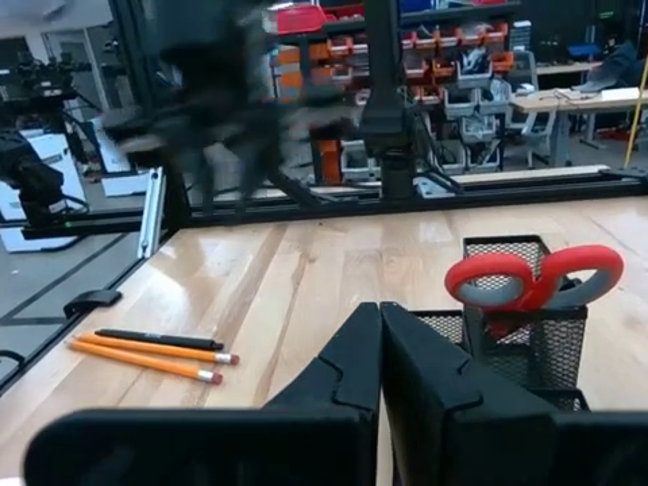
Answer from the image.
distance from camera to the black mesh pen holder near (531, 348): 25.0 centimeters
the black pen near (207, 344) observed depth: 39.2 centimeters
